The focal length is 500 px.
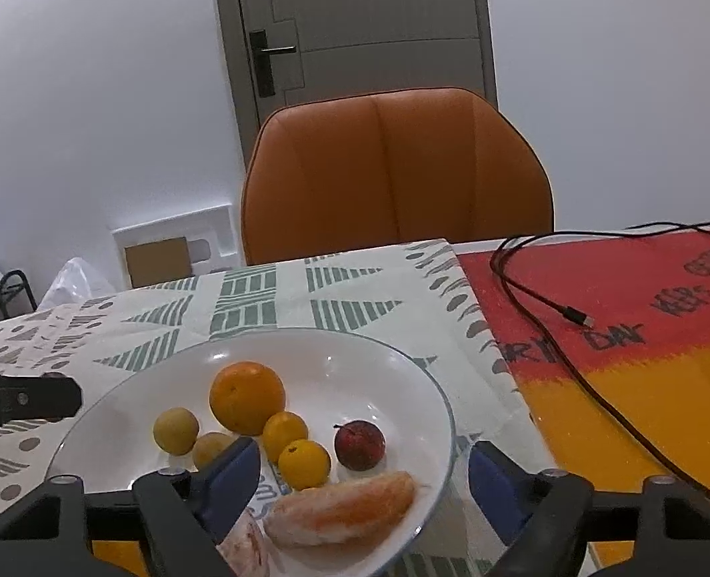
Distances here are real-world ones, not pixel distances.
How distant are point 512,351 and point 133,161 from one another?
1621 mm

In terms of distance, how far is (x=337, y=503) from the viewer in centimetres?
18.9

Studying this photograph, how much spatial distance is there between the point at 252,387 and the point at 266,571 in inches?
4.19

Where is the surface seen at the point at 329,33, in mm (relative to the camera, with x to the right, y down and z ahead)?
(-85, -844, 1489)

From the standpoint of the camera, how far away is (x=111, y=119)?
1528mm

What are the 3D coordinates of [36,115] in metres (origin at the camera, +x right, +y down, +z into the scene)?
(-1.163, -0.660, 1.478)

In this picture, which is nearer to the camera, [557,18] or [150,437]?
[150,437]

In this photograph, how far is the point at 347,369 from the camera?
0.915ft

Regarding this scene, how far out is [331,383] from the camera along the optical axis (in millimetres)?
281

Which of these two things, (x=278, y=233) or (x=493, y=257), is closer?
(x=493, y=257)

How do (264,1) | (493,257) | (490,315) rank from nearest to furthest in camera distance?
(490,315) → (493,257) → (264,1)

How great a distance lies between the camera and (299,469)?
221 mm

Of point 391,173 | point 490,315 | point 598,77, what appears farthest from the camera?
point 598,77

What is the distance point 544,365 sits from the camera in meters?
0.310

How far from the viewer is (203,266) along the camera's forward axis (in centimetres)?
172.4

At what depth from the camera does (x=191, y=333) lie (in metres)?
0.397

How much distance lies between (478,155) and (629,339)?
49.7cm

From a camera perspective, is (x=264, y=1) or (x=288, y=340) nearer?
(x=288, y=340)

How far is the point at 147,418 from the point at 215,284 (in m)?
0.244

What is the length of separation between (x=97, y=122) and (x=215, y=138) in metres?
0.450

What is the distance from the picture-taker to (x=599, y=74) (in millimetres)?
954

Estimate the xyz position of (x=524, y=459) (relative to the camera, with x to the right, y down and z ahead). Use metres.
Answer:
(0.078, 0.078, 0.210)

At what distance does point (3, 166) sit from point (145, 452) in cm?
186.3
